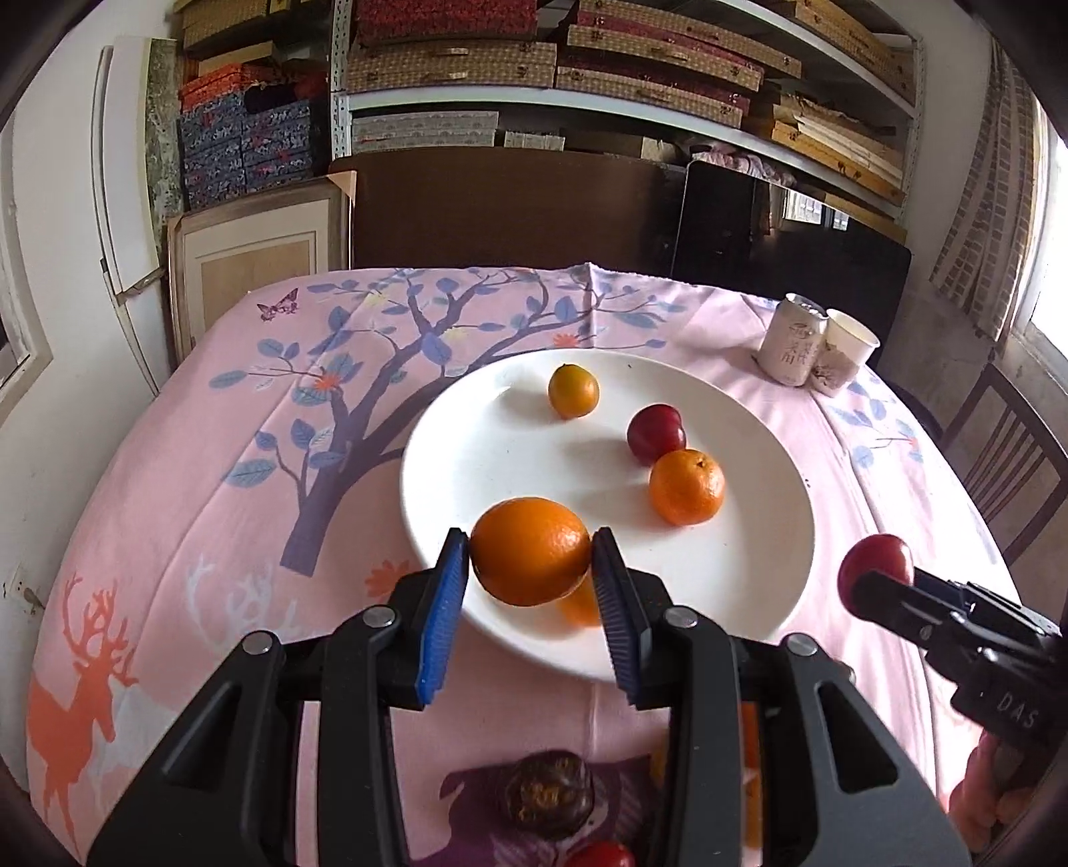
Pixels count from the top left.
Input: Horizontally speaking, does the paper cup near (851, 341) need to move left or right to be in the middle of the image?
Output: left
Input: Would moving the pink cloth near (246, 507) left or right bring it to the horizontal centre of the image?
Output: right
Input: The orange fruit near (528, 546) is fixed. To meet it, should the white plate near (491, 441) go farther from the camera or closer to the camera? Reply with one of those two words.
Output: closer
